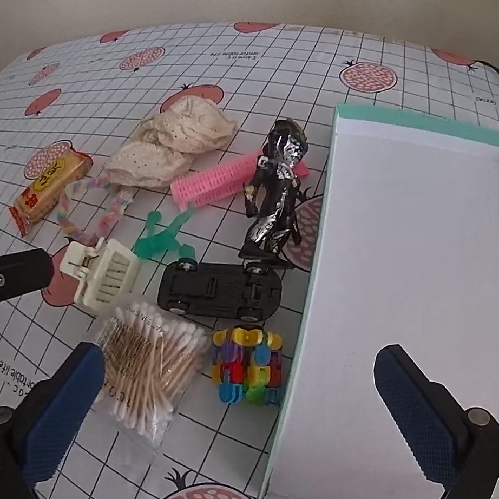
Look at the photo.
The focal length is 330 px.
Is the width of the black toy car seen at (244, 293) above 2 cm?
Yes.
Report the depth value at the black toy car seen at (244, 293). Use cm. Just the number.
20
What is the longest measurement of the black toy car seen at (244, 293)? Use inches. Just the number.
3
